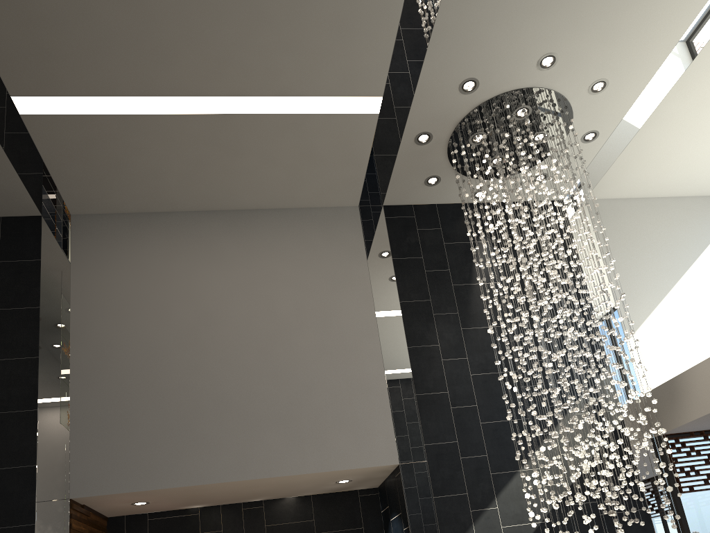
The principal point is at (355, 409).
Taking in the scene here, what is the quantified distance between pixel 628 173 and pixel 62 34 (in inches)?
241

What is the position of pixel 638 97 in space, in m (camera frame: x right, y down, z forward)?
(2.85, -3.14, 6.01)

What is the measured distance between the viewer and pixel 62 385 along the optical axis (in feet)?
19.6

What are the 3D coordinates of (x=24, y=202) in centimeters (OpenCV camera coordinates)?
(-347, -217, 628)

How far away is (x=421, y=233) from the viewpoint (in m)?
7.09

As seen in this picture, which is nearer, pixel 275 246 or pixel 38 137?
pixel 38 137

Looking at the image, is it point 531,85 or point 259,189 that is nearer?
point 531,85

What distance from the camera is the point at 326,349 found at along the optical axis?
6463mm

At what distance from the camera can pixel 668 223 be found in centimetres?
764

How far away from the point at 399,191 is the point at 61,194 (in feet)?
12.0

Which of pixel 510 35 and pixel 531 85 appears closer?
pixel 510 35

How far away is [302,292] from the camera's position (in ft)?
21.8

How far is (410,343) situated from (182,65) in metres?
3.38

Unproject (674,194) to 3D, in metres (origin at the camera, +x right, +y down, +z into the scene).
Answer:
(4.15, -2.79, 7.75)

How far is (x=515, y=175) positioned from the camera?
6.93 meters

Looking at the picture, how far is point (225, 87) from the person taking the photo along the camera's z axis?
5233mm

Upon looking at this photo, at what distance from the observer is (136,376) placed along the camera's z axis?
20.0 ft

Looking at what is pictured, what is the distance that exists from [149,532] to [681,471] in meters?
5.95

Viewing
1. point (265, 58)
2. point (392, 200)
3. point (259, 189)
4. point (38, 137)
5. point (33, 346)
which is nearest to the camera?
point (265, 58)

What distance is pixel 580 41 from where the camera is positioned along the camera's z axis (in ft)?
17.3

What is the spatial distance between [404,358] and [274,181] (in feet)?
7.79

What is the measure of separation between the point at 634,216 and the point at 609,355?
3.09 metres

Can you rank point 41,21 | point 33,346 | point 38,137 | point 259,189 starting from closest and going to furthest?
1. point 41,21
2. point 38,137
3. point 33,346
4. point 259,189
